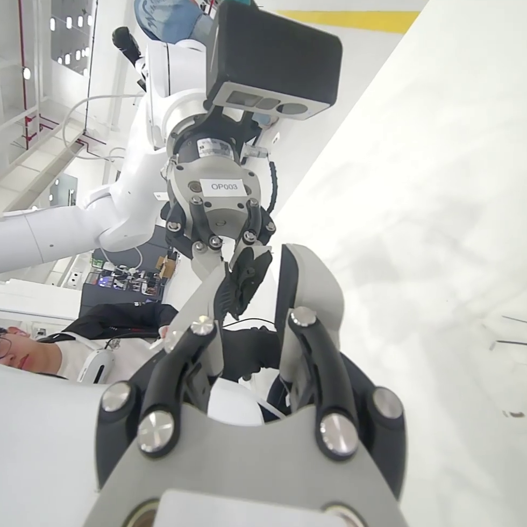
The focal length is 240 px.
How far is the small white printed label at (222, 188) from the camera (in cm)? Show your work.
Real span: about 3.4 cm
Edges: (201, 188), (244, 188)
Span in the image = 244 - 201 = 43 px
Depth = focal length * real span / span in the image = 240 * 3.4 / 43 = 19.0 cm
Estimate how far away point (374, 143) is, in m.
0.384
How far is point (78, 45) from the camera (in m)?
4.786
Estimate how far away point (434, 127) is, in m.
0.308
